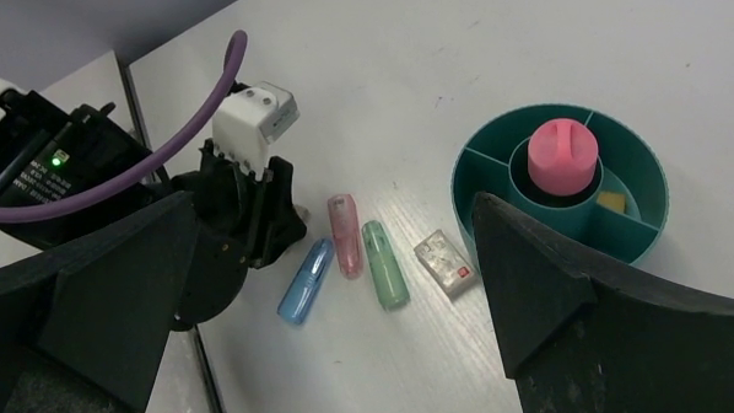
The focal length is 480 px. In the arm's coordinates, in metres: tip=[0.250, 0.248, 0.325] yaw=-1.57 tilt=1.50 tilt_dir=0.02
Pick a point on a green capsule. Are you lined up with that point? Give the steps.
Green capsule: pixel (382, 264)
Where the gripper would land, going straight down: (448, 377)
Gap right in the image ≈ -0.050 m
Gap up in the image ≈ 0.094 m
Image right, in the arm's axes = (cos(yaw), sin(yaw)) = (cos(-1.57), sin(-1.57)) = (0.001, -1.000)
Image up, in the arm's axes = (-sin(yaw), cos(yaw)) = (1.000, 0.001)
Move = gap right × image right + gap up × image up = -0.050 × (0.001, -1.000) + 0.094 × (1.000, 0.001) = (0.094, 0.050) m
New position = tip + move = (0.250, 0.248) + (0.094, 0.050) = (0.344, 0.298) m
Distance to move = √(0.094² + 0.050²) = 0.106 m
Lined up (within 0.02 m)? 0.106 ≥ 0.02, so no
